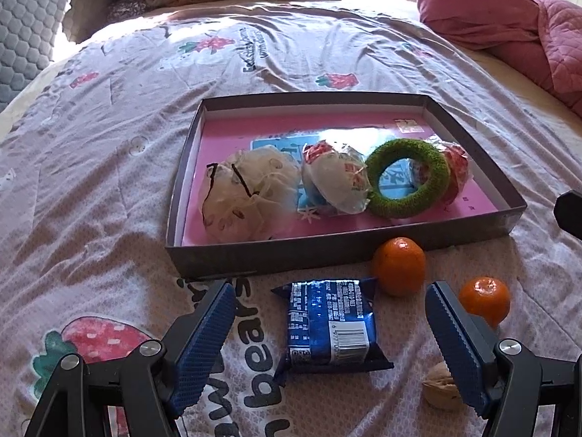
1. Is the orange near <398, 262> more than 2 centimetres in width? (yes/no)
Yes.
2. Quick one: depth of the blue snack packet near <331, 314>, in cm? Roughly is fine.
It's 17 centimetres away.
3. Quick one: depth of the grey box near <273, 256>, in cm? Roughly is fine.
I'd say 20 centimetres.
